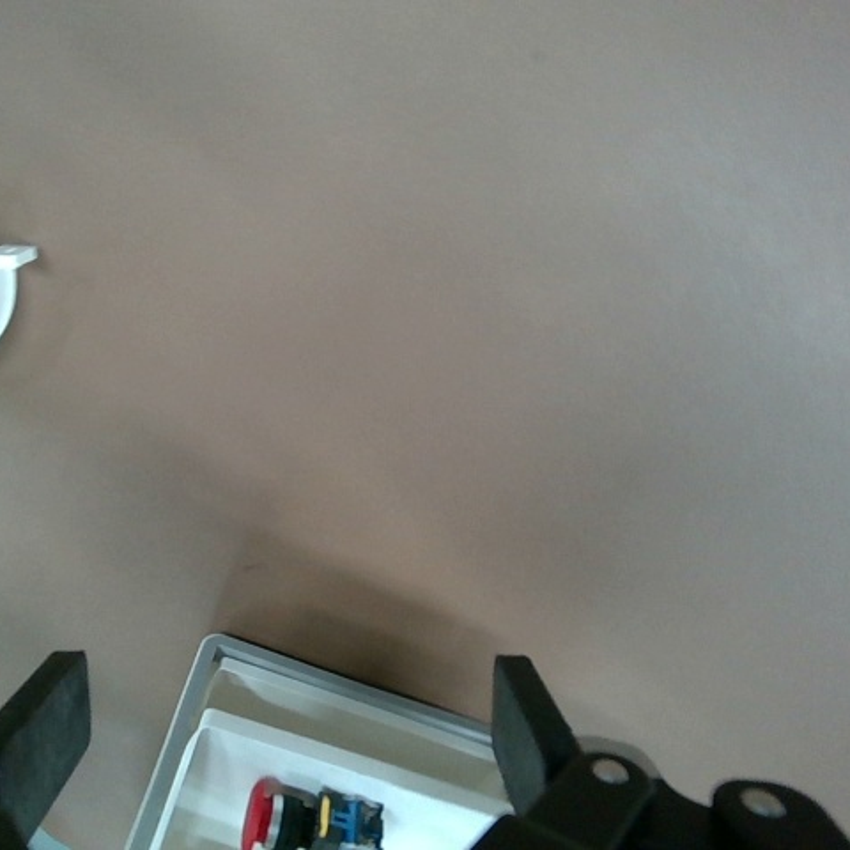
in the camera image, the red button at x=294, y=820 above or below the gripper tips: below
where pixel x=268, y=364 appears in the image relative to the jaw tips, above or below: above
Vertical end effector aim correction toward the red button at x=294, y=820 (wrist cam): down
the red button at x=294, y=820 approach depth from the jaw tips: 33cm
